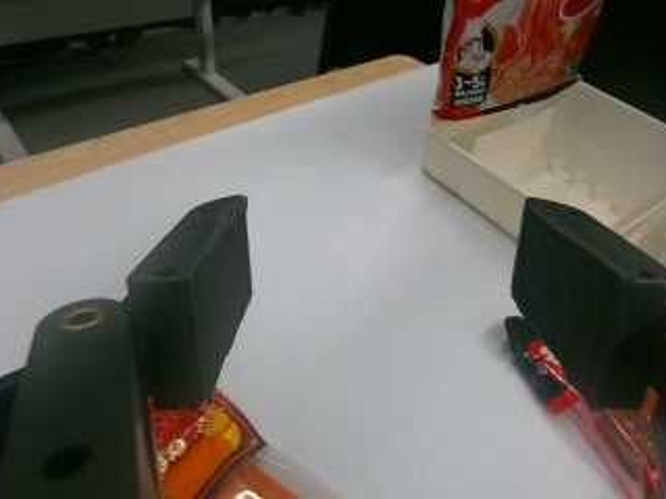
Prompt: Can you tell how far the tray at x=664, y=223 is from the camera?
Response: 37.5 centimeters.

Prompt: Given 20 centimeters, is point x=521, y=335 nearer the camera than that? (Y/N)
Response: N.

Prompt: Estimate how far from the lens point x=225, y=396 is.
Response: 26.1 centimeters.

Prompt: How far is point x=248, y=50 from where the picture was taken?
Response: 213.5 centimeters.

Prompt: Measured from the camera, is point x=635, y=125 farther than point x=182, y=396? (Y/N)
Response: Y.

Prompt: How much distance separates the camera from point x=336, y=481?
Response: 23.5 centimeters.

Prompt: depth from camera for point x=336, y=242
Response: 35.9 centimeters.

